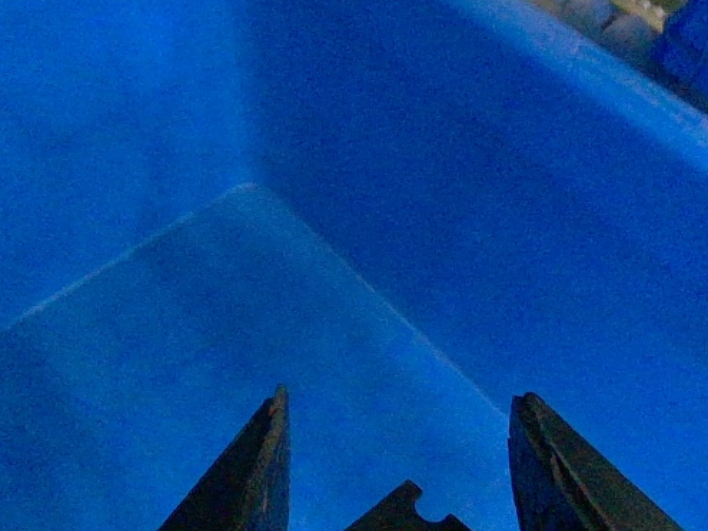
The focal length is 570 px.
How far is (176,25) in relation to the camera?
23.8 centimetres

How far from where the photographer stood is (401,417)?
263mm

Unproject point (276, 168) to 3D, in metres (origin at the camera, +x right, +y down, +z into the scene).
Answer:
(-0.043, -0.054, 0.317)

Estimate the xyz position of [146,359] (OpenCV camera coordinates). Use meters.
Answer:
(-0.100, 0.046, 0.274)

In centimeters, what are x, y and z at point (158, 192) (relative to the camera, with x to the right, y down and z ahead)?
(-10.0, -3.7, 29.1)

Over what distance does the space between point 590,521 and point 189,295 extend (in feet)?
0.82

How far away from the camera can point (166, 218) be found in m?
0.31

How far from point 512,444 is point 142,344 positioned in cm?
22.4

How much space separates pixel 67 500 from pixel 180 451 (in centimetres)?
4.9

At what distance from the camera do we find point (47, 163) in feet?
0.78

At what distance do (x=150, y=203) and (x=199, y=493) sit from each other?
0.24 m

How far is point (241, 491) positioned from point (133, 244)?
25.4 centimetres

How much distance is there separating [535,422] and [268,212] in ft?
0.83

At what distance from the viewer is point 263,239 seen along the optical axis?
312 mm

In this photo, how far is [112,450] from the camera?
25.0 cm

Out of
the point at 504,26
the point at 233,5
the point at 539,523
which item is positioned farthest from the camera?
the point at 233,5

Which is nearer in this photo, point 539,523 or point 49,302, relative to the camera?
point 539,523

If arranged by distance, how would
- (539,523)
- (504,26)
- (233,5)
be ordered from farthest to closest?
(233,5)
(504,26)
(539,523)

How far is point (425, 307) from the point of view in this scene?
0.27 metres

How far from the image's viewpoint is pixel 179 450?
25.1 centimetres

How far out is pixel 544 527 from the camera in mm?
81

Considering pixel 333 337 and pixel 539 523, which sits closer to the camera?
pixel 539 523
